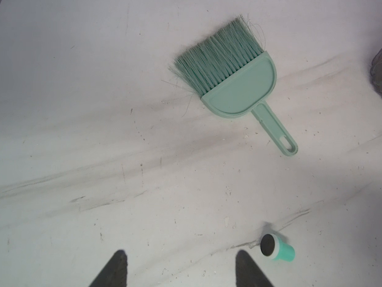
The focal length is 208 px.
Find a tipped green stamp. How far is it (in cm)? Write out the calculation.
Pixel: (277, 249)
Endpoints: (269, 259), (283, 241)
Size in pixels = sqrt((283 - 269)^2 + (259 - 241)^2) = 23 px
Physical size: about 2.5 cm
Distance = focal length * physical size / size in pixels = 208 * 2.5 / 23 = 22.6 cm
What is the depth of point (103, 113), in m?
0.27
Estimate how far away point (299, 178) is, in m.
0.28
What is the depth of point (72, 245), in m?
0.23
